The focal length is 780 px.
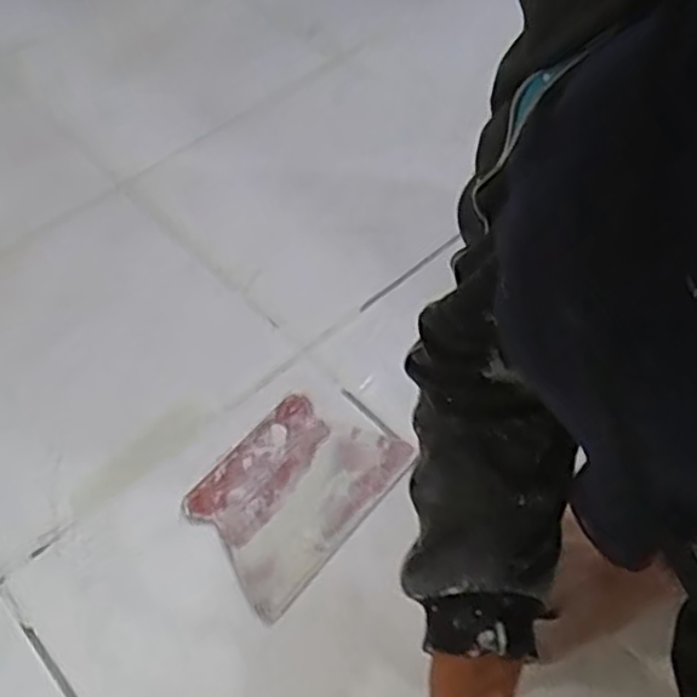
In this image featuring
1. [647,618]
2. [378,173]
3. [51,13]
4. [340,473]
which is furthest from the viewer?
[51,13]

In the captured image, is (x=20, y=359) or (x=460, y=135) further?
(x=460, y=135)

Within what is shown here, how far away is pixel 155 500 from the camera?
0.618 m

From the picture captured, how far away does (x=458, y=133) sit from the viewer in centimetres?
81.8

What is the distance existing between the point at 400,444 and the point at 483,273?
0.298 m

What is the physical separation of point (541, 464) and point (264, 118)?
623 millimetres

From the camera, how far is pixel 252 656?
0.544 meters

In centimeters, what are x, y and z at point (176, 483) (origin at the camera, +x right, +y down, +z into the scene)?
(-13.8, 10.8, 62.6)

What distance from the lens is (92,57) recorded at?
1087mm

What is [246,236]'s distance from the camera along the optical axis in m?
0.773

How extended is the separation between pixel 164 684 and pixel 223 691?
0.134ft

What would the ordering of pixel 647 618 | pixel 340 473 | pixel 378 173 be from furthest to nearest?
1. pixel 378 173
2. pixel 340 473
3. pixel 647 618

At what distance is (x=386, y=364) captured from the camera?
0.696 metres

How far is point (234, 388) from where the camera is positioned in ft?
2.252

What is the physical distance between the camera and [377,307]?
2.387 ft

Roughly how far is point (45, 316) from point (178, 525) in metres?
0.272

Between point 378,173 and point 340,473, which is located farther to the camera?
point 378,173

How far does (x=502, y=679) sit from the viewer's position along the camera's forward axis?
0.392 meters

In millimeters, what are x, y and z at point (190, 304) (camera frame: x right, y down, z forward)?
(-145, -40, 723)

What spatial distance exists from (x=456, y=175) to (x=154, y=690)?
54.3cm

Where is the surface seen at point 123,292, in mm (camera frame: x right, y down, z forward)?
(-217, -54, 757)

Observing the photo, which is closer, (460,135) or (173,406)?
(173,406)

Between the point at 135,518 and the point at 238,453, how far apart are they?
9.4 cm
